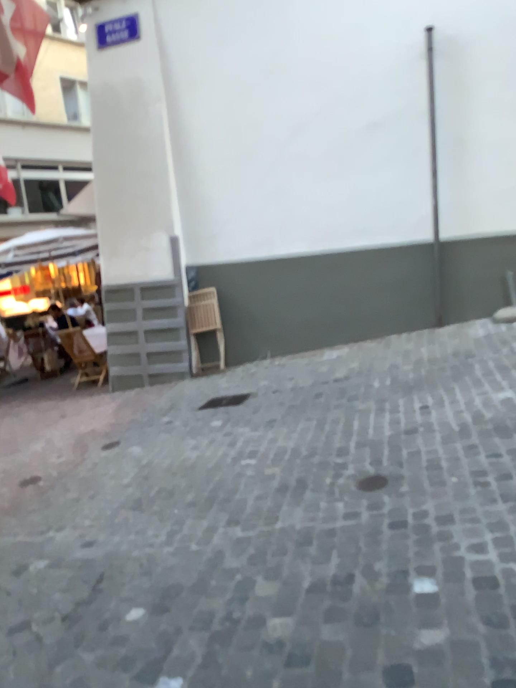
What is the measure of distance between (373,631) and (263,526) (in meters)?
0.99

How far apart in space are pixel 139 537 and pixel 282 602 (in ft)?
3.72

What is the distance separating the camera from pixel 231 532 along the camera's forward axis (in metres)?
2.91

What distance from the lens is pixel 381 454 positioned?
11.2ft

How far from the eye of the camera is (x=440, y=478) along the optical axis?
114 inches

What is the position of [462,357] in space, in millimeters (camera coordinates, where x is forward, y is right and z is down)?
(4797, 1735, 177)

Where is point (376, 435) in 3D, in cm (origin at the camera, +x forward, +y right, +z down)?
(372, 78, 65)

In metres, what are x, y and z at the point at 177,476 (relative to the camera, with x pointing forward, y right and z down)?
(3.88, -0.54, 0.95)

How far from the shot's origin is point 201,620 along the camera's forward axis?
2254 mm

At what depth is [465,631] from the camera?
1866 mm

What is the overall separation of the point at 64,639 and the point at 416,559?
4.83 ft

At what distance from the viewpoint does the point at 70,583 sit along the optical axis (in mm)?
2809

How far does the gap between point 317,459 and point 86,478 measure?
6.05ft

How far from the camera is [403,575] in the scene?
224cm

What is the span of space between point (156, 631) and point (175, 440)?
98.1 inches

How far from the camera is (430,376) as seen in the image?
4.59 metres

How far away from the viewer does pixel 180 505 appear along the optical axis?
3.39 metres
